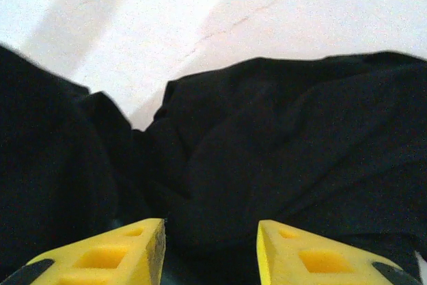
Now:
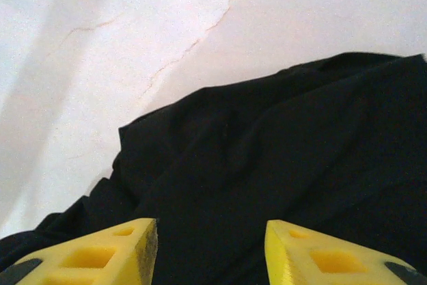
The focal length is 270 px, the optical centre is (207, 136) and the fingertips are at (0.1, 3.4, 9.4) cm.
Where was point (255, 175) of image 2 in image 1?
[298, 140]
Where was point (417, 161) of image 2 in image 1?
out of view
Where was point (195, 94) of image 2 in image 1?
[250, 62]
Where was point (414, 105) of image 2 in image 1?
out of view
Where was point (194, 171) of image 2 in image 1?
[246, 127]
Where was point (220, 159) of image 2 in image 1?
[270, 121]
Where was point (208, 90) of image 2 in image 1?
[261, 61]
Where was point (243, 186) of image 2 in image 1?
[287, 148]
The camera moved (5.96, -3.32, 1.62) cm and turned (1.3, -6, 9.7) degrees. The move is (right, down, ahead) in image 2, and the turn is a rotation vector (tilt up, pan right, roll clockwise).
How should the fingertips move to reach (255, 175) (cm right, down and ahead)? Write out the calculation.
Same point in image 1: (298, 140)
Lens distortion: small
Without the rotation = (298, 140) rotated by (-1.3, 6, -9.7) degrees = (330, 128)
Parallax in x = 330 - 255 = 75 px
Pixels from centre = 330 - 207 = 123 px
Depth = (focal length × move right - pixels from centre × move ahead) / parallax = (270 × 5.96 - 123 × 1.62) / 75 = (1609.2 - 199.26) / 75 = 1409.94 / 75 = 18.8 cm
Right of the camera = (x - centre x) × depth / focal length = (255 - 207) × 18.8 / 270 = 3.3 cm
Down from the camera = (y - centre y) × depth / focal length = (175 - 136) × 18.8 / 270 = 2.7 cm
Offset = (right, down, depth) - fingertips = (3.3, 2.7, 18.8) - (0.1, 3.4, 9.4) = (3.2, -0.7, 9.4) cm
Between the fingers? no
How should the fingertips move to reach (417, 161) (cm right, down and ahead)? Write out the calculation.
Same point in image 1: out of view, so can't triangulate
Estimated depth ≈ 16.0 cm
Right of the camera ≈ 12.6 cm
Down from the camera ≈ 1.5 cm
Offset = (right, down, depth) - fingertips = (12.6, 1.5, 16.0) - (0.1, 3.4, 9.4) = (12.5, -1.9, 6.6) cm
Between the fingers? no
